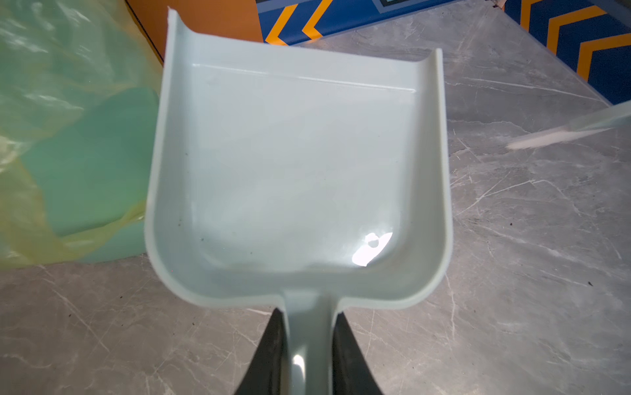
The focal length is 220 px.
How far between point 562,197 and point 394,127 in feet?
1.25

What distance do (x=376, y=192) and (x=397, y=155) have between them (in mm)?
22

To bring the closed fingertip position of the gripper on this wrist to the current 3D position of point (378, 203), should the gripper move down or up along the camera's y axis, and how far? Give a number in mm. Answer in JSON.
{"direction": "up", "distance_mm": 46}

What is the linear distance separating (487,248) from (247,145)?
34.0 cm

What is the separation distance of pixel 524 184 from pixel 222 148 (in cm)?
42.9

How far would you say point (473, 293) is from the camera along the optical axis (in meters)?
0.28

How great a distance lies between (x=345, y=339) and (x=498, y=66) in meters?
0.57

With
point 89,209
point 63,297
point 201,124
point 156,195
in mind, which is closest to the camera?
point 156,195

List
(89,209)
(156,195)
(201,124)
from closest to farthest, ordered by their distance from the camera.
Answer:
(156,195), (201,124), (89,209)

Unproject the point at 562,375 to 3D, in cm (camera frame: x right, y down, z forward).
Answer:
(27.9, 18.6, 24.2)

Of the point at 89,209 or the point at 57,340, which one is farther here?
the point at 57,340

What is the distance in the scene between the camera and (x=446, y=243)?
0.307ft

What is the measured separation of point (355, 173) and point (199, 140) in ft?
0.26

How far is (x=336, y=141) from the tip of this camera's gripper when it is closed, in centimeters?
8.2

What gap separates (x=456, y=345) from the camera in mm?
255

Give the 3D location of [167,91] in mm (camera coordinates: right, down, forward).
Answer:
(-62, -42, 98)

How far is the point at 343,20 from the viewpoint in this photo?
496 millimetres

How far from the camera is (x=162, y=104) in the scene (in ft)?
0.32

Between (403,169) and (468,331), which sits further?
(468,331)

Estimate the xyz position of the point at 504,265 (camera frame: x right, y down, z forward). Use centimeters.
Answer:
(25.7, 8.8, 28.7)

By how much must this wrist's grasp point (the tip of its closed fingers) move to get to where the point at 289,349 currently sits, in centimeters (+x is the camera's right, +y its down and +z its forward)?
(-0.6, 0.0, -1.7)

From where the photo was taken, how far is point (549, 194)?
324 mm

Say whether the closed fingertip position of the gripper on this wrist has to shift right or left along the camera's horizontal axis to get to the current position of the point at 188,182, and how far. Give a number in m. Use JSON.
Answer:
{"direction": "left", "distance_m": 0.056}

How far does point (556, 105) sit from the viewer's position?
0.39 metres

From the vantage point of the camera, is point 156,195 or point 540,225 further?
point 540,225

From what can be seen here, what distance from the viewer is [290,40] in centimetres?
49.1

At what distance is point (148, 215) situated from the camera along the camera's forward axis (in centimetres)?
8.2
